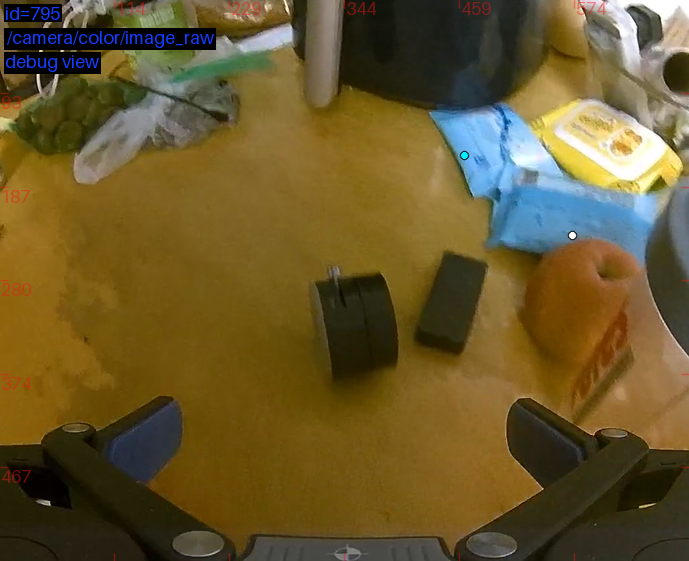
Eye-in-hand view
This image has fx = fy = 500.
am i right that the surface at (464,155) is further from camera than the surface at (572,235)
Yes
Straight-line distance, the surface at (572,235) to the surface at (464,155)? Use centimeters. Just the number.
12.1
